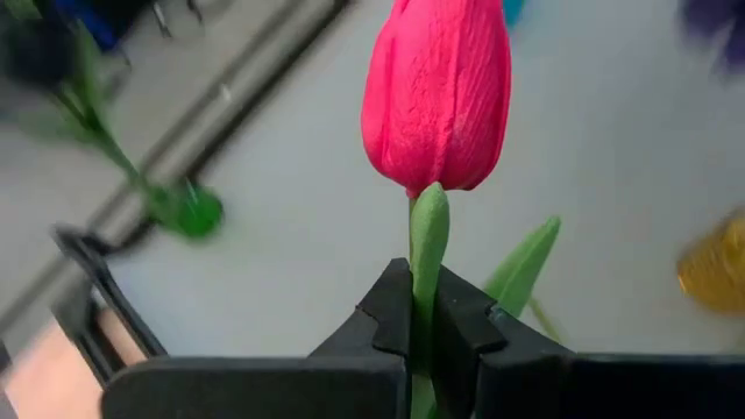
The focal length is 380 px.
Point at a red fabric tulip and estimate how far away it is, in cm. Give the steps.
Location: (435, 104)
Edge pixels: (364, 98), (508, 98)
Apparent span = 508 - 364 = 144 px
True span ≈ 3.0 cm
Depth = focal length × true span / apparent span = 380 × 3.0 / 144 = 7.9 cm
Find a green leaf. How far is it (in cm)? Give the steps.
Location: (431, 211)
Edge pixels: (429, 186), (429, 359)
Apparent span = 359 - 186 = 173 px
True span ≈ 3.8 cm
Depth = focal length × true span / apparent span = 380 × 3.8 / 173 = 8.3 cm
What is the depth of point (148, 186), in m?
0.388
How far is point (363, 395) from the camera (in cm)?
3.5
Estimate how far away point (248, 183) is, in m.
0.437
